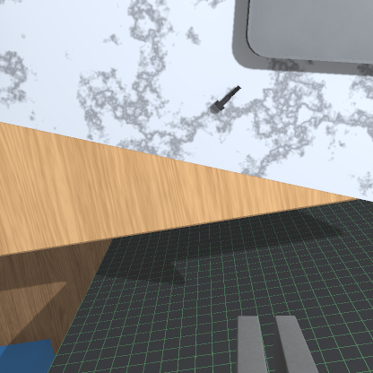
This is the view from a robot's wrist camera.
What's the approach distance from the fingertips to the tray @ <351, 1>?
21.3 cm.

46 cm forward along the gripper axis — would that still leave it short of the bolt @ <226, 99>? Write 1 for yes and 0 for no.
0

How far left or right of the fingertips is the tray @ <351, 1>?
8.1 cm to the right.

